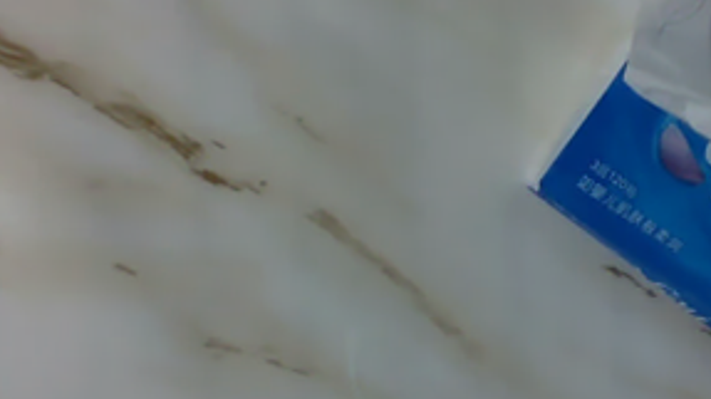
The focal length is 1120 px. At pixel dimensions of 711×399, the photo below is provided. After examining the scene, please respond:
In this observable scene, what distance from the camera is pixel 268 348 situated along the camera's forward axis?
0.426 m

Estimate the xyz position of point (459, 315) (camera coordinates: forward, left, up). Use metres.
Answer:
(0.423, -0.039, -0.044)

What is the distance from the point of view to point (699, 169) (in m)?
0.370

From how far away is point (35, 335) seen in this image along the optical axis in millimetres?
428

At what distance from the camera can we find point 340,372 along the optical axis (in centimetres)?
42.6

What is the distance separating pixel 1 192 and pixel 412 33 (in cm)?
16.5

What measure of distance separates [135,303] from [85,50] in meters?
0.096

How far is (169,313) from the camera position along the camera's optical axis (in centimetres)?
42.6

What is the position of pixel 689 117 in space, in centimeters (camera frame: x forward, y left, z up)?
(36.5, -11.1, 2.7)

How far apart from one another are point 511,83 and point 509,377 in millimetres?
112

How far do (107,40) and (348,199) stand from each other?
0.353ft

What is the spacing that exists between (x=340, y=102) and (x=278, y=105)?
0.023m

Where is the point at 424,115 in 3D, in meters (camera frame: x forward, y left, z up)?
(0.421, -0.026, 0.032)

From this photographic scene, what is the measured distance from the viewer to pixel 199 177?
16.70 inches

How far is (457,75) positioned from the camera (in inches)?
16.52

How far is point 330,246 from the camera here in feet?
1.390

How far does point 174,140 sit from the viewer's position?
42.4 cm

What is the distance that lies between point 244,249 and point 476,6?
12.7 cm
